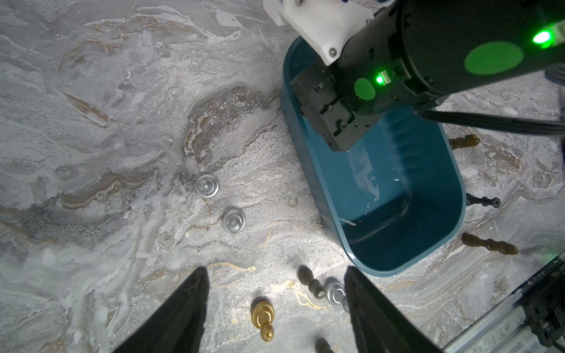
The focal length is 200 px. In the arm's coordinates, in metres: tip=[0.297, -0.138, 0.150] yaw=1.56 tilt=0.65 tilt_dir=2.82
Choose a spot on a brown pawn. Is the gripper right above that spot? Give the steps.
Brown pawn: pixel (307, 278)
Where the gripper would land: (251, 232)
Error right in the picture ≈ 0.060 m
Error up in the picture ≈ -0.046 m
Picture right, in the arm's axes = (cos(yaw), sin(yaw)) = (cos(1.56), sin(1.56)) = (0.011, 1.000)
Picture up, in the arm's axes = (-sin(yaw), cos(yaw)) = (-1.000, 0.011)
Move = error right * picture right + error up * picture up = 0.060 * (0.011, 1.000) + (-0.046) * (-1.000, 0.011) = (0.047, 0.059) m
New position = tip + move = (0.297, -0.138) + (0.047, 0.059) = (0.344, -0.079) m
Length of the move = sqrt(0.047^2 + 0.059^2) = 0.075 m
Lined up (within 0.02 m)? 0.075 >= 0.02, so no
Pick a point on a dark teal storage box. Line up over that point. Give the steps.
Dark teal storage box: pixel (387, 186)
Where the gripper would land: (251, 232)
Error right in the picture ≈ 0.184 m
Error up in the picture ≈ 0.049 m
Picture right, in the arm's axes = (cos(yaw), sin(yaw)) = (cos(1.56), sin(1.56)) = (0.011, 1.000)
Picture up, in the arm's axes = (-sin(yaw), cos(yaw)) = (-1.000, 0.011)
Move = error right * picture right + error up * picture up = 0.184 * (0.011, 1.000) + 0.049 * (-1.000, 0.011) = (-0.047, 0.185) m
New position = tip + move = (0.297, -0.138) + (-0.047, 0.185) = (0.250, 0.047) m
Length of the move = sqrt((-0.047)^2 + 0.185^2) = 0.191 m
Lined up already (within 0.02 m)? 0.191 >= 0.02, so no
